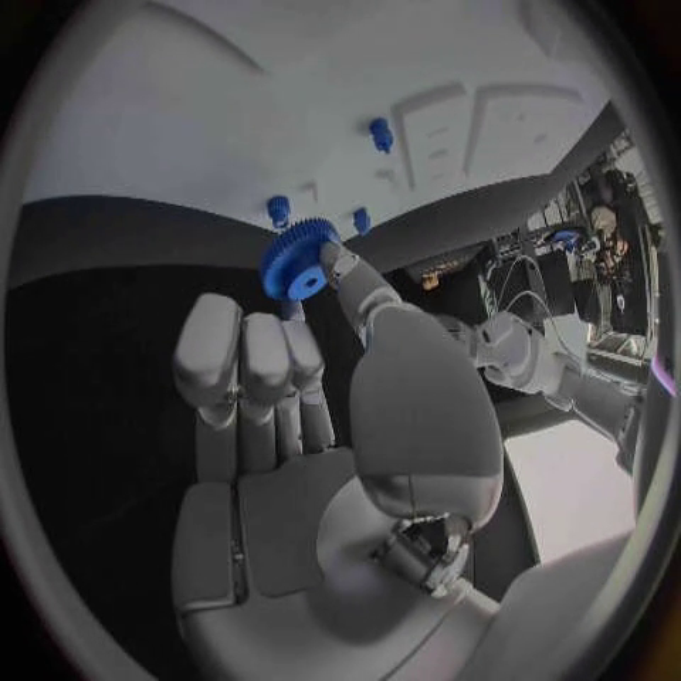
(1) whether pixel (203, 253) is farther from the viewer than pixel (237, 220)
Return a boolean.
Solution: True
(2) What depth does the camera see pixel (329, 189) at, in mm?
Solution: 169
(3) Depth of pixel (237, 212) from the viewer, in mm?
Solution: 153
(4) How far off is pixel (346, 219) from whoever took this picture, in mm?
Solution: 237
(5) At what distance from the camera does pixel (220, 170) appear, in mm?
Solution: 102
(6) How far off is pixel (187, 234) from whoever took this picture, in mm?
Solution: 157
